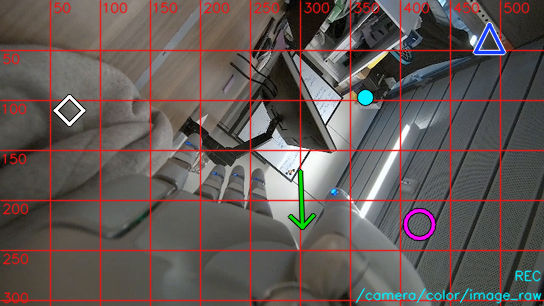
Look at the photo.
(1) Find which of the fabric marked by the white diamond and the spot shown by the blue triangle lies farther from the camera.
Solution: The spot shown by the blue triangle lies farther out.
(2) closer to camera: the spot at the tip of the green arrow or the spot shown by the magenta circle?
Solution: I'd say the spot shown by the magenta circle.
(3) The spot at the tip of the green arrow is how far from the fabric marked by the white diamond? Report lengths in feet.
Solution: About 7.9ft, straight-line.
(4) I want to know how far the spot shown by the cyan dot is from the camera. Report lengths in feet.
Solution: The camera is 8.0ft from the spot shown by the cyan dot.
